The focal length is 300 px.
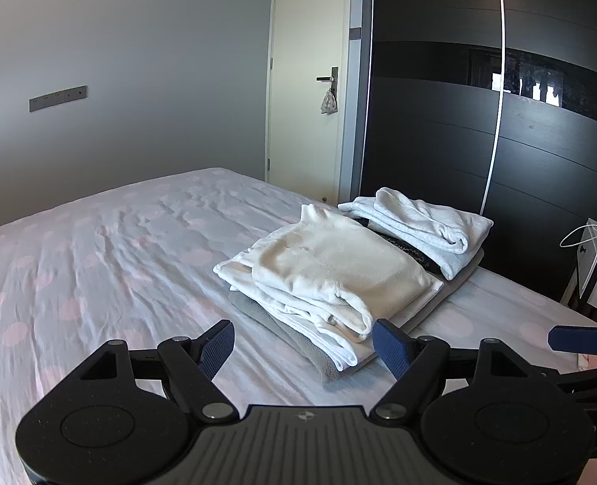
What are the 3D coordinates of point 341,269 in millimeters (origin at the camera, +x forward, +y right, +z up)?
(434, 64, -40)

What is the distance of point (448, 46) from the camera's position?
1206 millimetres

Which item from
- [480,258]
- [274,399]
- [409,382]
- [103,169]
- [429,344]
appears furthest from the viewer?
[103,169]

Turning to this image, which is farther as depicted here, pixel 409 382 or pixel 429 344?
pixel 429 344

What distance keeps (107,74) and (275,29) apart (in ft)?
4.65

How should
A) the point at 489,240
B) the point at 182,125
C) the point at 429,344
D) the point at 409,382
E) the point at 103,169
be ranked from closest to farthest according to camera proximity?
the point at 409,382 → the point at 429,344 → the point at 489,240 → the point at 103,169 → the point at 182,125

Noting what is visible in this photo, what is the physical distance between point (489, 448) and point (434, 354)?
0.05 metres

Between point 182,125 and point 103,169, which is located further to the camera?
point 182,125

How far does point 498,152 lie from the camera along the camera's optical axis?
3.985 ft

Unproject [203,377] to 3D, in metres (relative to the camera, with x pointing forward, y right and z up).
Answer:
(0.074, -0.027, -0.038)

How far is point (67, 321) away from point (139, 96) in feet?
6.05

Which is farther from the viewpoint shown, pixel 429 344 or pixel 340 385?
pixel 340 385

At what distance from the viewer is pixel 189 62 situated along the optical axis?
1787 mm

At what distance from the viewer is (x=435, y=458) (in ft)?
0.14

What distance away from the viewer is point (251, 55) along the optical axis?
2.10 m

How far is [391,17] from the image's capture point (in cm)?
137.4

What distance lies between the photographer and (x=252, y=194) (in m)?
1.04

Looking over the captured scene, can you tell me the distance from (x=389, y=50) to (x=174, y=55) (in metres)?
1.48

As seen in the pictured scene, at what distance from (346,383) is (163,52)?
224.3cm

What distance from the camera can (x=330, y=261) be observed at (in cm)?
45.0

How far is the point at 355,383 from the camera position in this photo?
14.75 inches

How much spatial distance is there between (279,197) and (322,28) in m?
1.59

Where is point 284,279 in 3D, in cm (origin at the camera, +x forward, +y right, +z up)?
(41.0, -2.0, -5.1)
